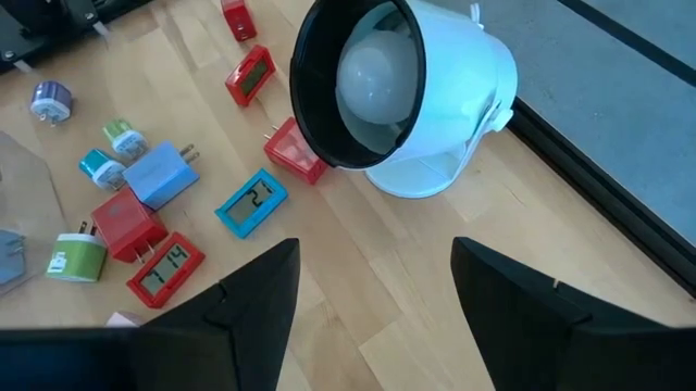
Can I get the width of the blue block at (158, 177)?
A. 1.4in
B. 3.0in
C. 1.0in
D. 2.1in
D
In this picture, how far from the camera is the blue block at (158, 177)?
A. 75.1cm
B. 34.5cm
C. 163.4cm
B
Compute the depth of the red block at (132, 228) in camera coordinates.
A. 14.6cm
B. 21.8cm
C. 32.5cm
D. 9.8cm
C
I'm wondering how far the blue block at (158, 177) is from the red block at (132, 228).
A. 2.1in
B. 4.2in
A
